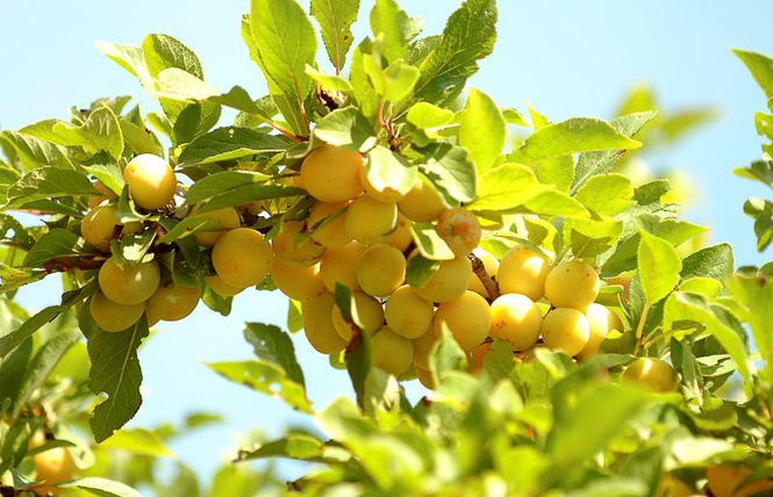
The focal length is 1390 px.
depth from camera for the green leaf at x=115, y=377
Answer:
0.642 m or so.
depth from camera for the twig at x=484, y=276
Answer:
0.602 m or so.
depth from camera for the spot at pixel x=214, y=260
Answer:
0.596 m or so.
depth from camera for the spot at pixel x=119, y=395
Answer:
0.643 m or so.
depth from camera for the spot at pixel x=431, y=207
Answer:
0.549 m or so.
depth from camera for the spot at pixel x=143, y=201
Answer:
0.591 m or so.
